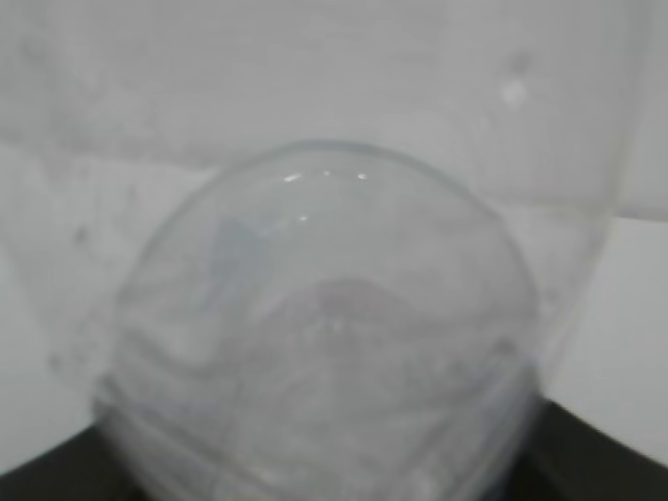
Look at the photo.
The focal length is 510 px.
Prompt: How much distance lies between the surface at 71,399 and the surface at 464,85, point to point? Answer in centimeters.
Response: About 28.0 cm.

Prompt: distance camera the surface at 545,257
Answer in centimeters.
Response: About 31.3 cm from the camera.

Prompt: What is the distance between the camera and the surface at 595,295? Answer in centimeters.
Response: Maybe 29.0 cm.

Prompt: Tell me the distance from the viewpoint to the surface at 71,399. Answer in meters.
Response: Roughly 0.229 m from the viewpoint.

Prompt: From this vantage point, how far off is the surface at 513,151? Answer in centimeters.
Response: The surface at 513,151 sits about 35.1 cm away.

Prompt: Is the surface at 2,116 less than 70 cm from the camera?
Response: yes

